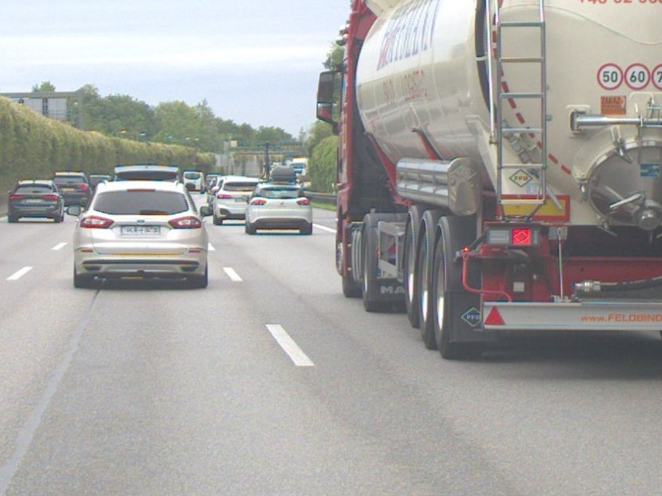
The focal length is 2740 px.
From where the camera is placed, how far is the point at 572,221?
65.1 ft

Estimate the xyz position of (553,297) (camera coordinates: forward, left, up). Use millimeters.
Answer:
(19998, -1611, -353)

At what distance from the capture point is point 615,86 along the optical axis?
1943 cm

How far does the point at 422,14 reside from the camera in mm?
28261

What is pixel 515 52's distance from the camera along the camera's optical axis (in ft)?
65.0

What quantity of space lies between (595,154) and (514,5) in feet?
4.00

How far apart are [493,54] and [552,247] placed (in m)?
1.95

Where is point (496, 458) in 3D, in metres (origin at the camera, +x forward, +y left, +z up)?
(14.98, -0.90, -1.13)

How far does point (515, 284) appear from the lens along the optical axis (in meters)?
19.9

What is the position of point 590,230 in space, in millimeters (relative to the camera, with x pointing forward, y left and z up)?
(19895, -1868, 122)

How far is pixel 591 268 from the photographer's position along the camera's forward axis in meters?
19.8

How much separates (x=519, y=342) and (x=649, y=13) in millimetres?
2789

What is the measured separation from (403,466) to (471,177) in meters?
8.19

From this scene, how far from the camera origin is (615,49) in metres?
19.4

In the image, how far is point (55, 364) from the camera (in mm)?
21554

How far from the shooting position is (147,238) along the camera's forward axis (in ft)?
116
